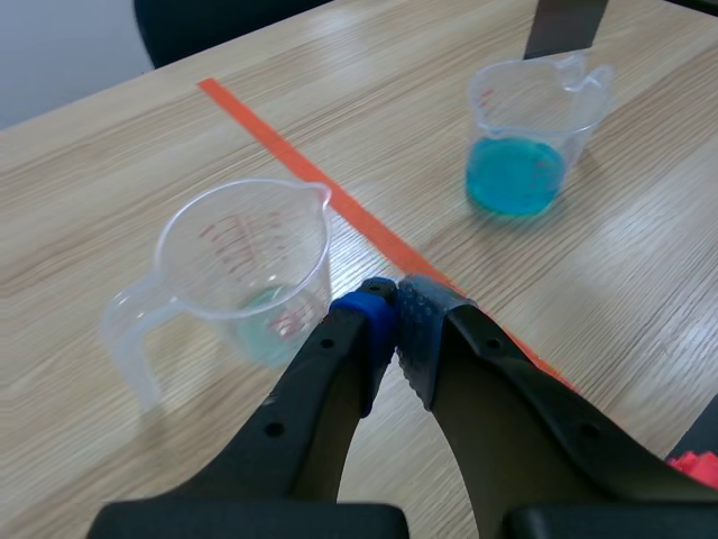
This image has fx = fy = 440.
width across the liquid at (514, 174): 6.9 cm.
